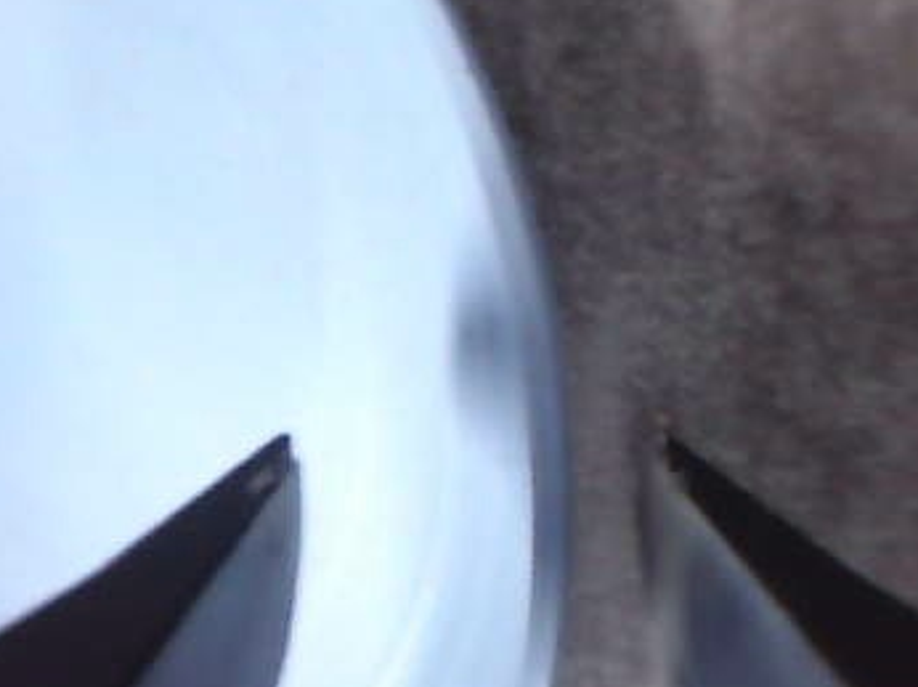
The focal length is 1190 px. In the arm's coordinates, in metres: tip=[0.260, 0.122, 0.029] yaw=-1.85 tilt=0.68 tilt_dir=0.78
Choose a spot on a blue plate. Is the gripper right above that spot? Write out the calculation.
Blue plate: at (1, 269)
Where the gripper would land: (548, 494)
Offset right in the image ~ -0.109 m
Offset up in the image ~ 0.019 m
Image right, in the arm's axes = (cos(yaw), sin(yaw)) = (cos(-1.85), sin(-1.85)) = (-0.276, -0.961)
Image up, in the arm's axes = (-sin(yaw), cos(yaw)) = (0.961, -0.276)
Move = offset right * image right + offset up * image up = -0.109 * (-0.276, -0.961) + 0.019 * (0.961, -0.276) = (0.048, 0.100) m
Target = tip + move = (0.260, 0.122) + (0.048, 0.100) = (0.308, 0.222) m
Distance to move = sqrt(0.048**2 + 0.100**2) = 0.111 m
Lined up (within 0.02 m)? 0.111 >= 0.02, so no
